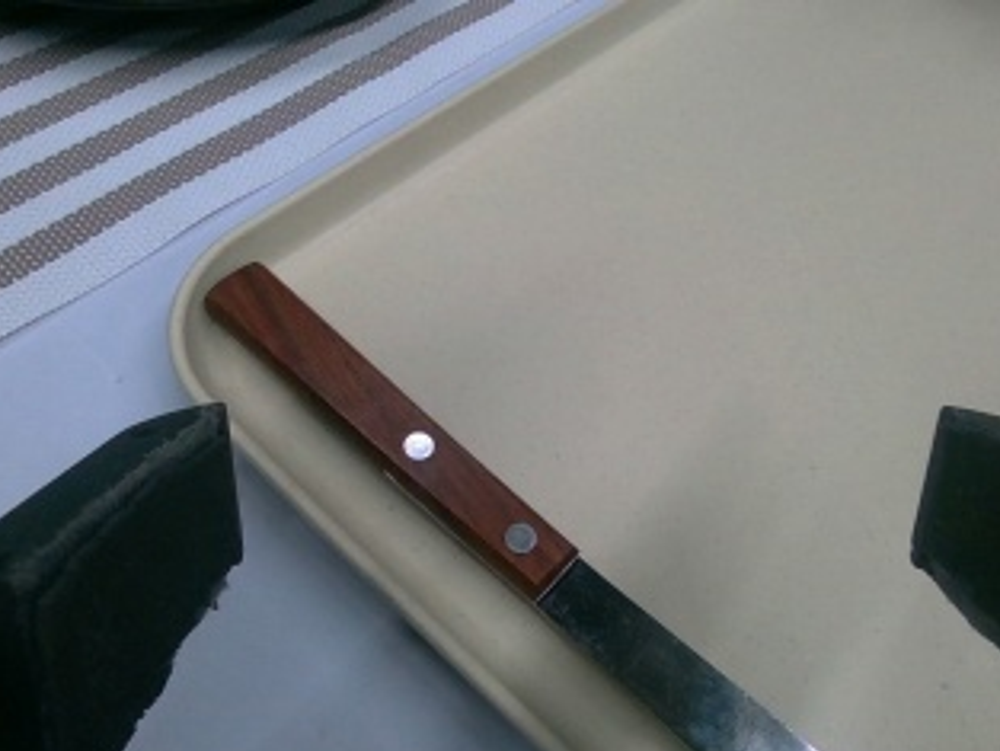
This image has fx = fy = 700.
Which of the two, the knife near (720, 720) or the wooden handle near (253, 305), is further from the camera?
Answer:
The wooden handle.
